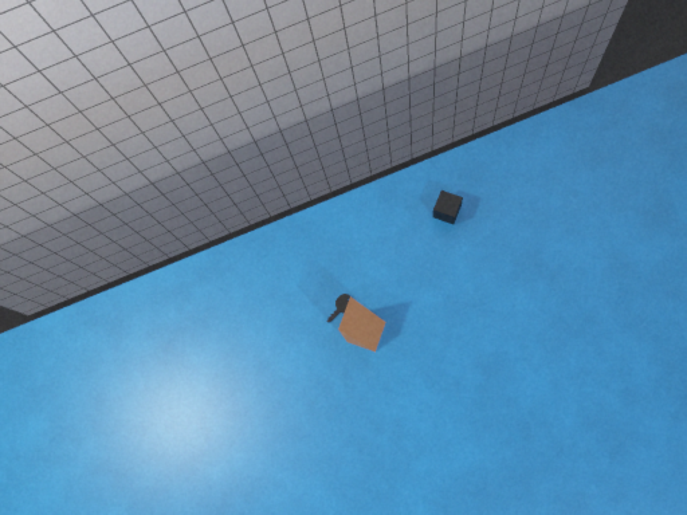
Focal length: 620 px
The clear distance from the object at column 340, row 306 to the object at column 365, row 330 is 9 millimetres.
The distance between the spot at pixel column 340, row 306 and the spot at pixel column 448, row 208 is 206 millimetres.
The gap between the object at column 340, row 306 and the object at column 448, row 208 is 167 millimetres.
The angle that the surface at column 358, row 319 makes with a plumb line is 24°.
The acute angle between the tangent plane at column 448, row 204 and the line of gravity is 90°.
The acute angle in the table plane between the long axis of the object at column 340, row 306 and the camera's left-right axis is 46°.
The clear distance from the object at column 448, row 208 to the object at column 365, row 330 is 169 millimetres.
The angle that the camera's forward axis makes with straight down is 19°.
